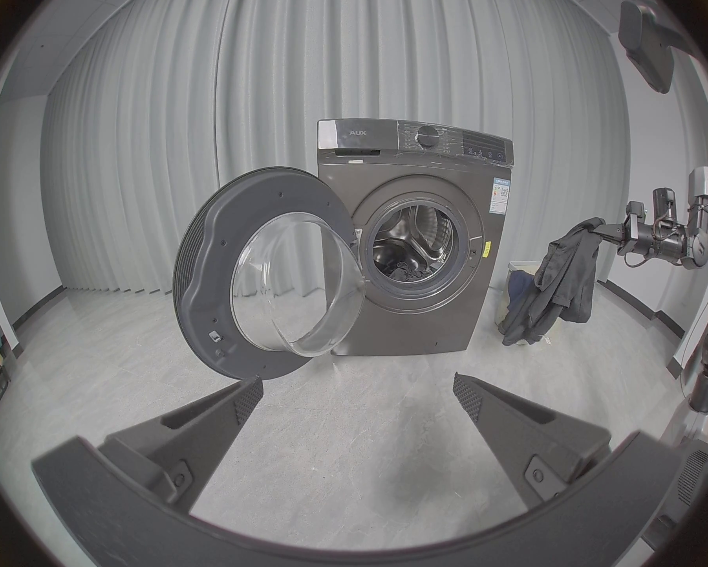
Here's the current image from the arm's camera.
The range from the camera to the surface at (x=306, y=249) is 43.8 centimetres.
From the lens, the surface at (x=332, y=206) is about 44.1 centimetres away.
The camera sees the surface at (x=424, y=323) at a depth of 73.5 centimetres.
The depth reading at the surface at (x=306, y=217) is 38.4 centimetres.
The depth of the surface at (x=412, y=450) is 48.5 centimetres.
